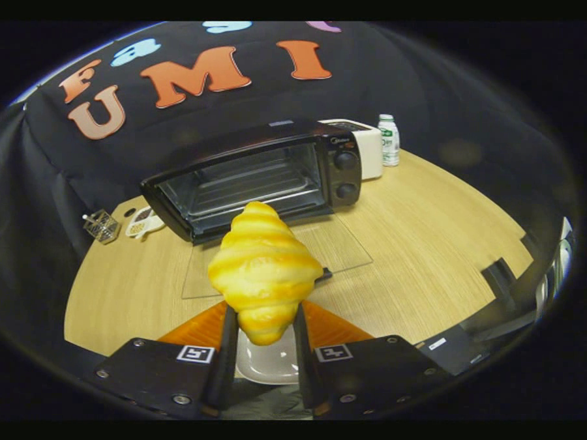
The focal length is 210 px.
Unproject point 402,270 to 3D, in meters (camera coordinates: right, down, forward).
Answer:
(0.184, 0.091, 0.314)

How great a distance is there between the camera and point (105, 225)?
495 millimetres

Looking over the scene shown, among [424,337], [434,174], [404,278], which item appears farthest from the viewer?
[434,174]

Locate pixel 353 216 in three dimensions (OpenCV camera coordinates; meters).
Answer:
(0.127, -0.009, 0.440)

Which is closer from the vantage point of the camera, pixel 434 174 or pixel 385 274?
pixel 385 274

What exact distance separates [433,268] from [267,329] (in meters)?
0.323

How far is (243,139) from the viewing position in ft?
1.180

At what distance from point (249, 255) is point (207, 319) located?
5.0 centimetres

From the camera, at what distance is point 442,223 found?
384 millimetres

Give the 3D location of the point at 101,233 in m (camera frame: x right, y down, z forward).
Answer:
(-0.601, 0.041, 0.471)

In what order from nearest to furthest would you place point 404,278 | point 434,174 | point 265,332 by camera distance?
1. point 265,332
2. point 404,278
3. point 434,174

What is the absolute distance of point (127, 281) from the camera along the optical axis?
0.355 meters

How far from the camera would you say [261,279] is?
113 millimetres

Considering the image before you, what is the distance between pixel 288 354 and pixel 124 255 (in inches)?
19.66

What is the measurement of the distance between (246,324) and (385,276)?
0.886 ft

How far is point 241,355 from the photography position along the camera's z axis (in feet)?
0.728

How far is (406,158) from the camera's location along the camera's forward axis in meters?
0.651

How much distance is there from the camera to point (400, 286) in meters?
0.289

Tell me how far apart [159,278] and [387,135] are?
721 mm

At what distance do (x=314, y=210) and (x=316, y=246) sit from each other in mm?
80

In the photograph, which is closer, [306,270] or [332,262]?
[306,270]

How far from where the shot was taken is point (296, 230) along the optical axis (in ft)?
1.400

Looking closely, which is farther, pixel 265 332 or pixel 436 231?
pixel 436 231
